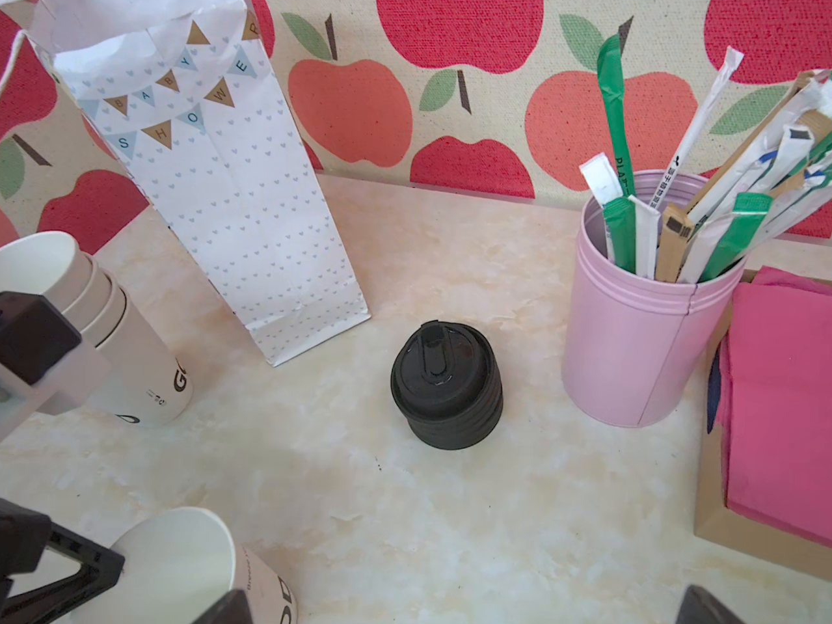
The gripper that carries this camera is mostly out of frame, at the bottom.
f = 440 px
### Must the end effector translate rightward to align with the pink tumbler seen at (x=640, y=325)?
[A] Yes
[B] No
[A] Yes

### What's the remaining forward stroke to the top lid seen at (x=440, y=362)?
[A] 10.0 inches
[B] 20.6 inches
[A] 10.0 inches

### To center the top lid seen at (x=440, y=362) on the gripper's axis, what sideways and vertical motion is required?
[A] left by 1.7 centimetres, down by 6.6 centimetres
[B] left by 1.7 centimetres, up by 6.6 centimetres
[A] left by 1.7 centimetres, down by 6.6 centimetres

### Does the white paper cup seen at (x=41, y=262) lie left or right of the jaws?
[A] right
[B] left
[B] left

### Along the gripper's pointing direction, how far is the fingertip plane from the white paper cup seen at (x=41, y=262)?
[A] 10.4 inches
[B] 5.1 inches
[A] 10.4 inches

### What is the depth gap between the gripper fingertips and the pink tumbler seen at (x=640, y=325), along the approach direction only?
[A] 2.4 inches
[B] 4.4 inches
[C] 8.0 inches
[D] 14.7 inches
[C] 8.0 inches

